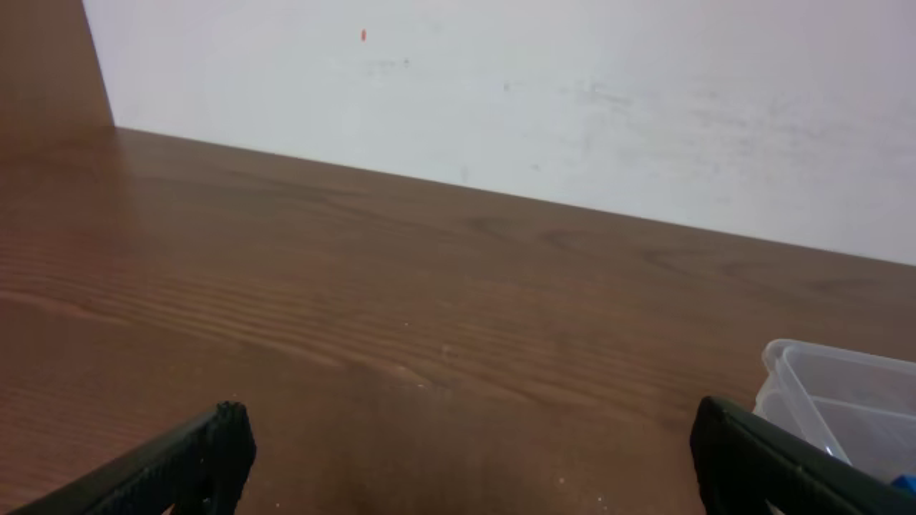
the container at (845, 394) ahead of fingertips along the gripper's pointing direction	127 mm
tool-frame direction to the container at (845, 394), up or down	down
